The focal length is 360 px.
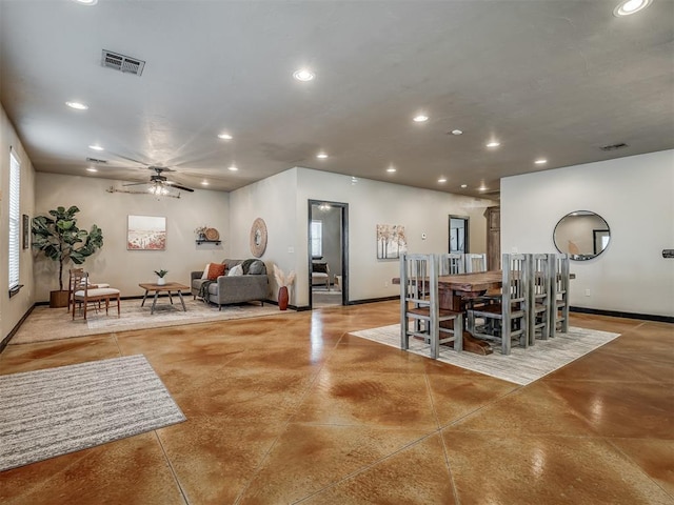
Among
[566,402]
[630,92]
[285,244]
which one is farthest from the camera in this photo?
[285,244]

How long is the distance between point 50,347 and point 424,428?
14.4 ft

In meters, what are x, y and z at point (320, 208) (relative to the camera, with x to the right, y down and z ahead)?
(-0.52, -1.40, 11.53)

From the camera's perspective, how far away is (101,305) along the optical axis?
7406 mm

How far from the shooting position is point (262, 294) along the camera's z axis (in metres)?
7.29

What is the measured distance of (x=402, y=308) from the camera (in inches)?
165

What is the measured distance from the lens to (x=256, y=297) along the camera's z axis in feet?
23.7

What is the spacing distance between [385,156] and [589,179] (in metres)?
3.74

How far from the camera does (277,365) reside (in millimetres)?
3533

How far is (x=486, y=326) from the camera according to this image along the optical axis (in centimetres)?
482

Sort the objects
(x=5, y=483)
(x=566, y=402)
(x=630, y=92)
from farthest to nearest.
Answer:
(x=630, y=92)
(x=566, y=402)
(x=5, y=483)

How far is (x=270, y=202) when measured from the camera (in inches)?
306

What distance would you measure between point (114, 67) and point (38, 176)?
6.06 meters

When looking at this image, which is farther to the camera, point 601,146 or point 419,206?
point 419,206

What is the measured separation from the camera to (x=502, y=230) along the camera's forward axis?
25.0 feet

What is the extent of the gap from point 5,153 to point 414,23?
4.82m

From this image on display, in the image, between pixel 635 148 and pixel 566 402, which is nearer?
pixel 566 402

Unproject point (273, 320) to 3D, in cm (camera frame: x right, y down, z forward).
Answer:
(-105, 112, 593)

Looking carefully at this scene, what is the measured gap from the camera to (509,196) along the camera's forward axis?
761cm

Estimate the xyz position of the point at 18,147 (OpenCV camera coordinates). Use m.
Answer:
(-4.59, -1.51, 5.19)

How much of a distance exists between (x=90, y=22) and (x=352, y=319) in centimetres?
487

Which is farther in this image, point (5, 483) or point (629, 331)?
point (629, 331)

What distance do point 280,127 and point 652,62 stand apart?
12.4 feet
